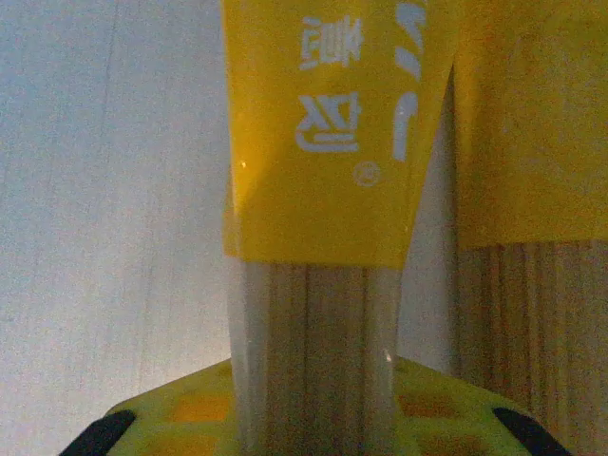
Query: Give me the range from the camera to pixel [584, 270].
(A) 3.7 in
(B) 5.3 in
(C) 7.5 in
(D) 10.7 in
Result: (A)
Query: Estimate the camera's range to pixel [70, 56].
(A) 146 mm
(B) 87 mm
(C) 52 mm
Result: (A)
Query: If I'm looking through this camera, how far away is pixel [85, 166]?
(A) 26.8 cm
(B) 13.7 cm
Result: (B)
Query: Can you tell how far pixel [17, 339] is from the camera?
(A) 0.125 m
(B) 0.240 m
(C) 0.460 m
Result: (A)
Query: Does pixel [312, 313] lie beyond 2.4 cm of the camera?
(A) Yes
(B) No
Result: (A)
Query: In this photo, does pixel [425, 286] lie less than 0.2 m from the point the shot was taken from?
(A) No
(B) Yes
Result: (B)
